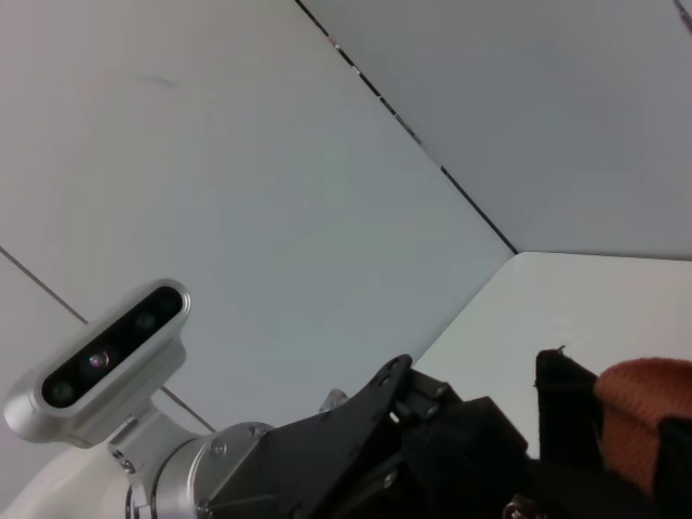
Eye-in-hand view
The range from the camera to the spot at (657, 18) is forty-three centimetres.
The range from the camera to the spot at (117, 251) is seventy centimetres.
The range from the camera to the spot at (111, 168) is sixty-nine centimetres.
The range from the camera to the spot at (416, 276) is eighty-two centimetres.
